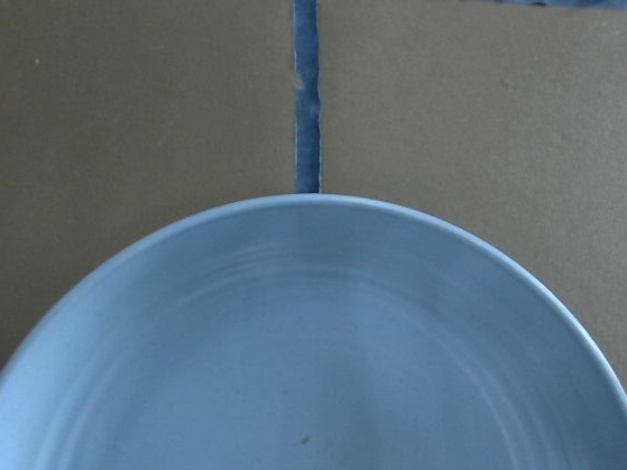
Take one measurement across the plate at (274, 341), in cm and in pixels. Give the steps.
True size ≈ 17.7 cm
Edge pixels: (7, 366), (608, 366)
Size in the image = 608 - 7 = 601 px
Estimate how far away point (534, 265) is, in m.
0.191
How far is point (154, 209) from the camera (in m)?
0.183
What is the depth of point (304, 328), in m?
0.174
